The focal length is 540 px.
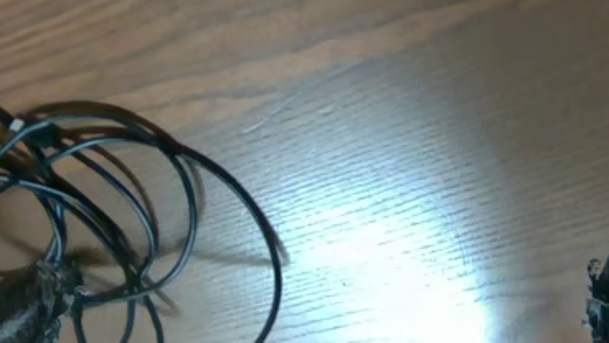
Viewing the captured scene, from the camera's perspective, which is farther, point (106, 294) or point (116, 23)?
point (106, 294)

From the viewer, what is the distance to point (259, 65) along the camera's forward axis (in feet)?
0.993

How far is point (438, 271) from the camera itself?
1.108ft

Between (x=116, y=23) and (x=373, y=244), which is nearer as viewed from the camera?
(x=116, y=23)

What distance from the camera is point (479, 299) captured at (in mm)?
342

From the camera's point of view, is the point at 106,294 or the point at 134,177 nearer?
the point at 134,177

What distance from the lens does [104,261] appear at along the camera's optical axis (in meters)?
0.362

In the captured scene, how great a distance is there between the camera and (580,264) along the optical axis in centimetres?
32.6

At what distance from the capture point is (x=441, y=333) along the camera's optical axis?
0.354 m

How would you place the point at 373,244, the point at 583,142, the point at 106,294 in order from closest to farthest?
the point at 583,142 < the point at 373,244 < the point at 106,294

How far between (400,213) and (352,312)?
0.252 ft

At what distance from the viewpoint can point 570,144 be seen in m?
0.300

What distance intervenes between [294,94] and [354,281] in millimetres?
126

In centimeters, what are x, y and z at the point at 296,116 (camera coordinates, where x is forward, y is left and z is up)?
(31.1, 0.5, 3.3)

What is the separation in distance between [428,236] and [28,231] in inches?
10.24

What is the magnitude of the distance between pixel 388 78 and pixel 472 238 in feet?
0.366

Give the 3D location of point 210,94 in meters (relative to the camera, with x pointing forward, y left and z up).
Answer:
(0.312, 0.055, 0.045)

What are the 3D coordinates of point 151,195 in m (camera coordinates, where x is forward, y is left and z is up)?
(0.341, 0.096, -0.014)

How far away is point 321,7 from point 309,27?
13 millimetres

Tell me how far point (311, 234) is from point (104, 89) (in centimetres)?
15.3

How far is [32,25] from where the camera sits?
0.309m

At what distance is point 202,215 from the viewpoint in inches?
13.47

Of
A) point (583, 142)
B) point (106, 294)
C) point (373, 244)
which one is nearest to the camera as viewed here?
point (583, 142)
